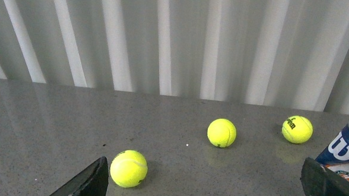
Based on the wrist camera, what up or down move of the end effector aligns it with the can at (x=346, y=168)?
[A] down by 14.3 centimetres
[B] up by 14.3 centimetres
[A]
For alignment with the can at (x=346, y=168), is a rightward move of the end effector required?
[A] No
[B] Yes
[B]
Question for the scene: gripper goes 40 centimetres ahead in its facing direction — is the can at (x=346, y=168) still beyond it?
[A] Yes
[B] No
[B]
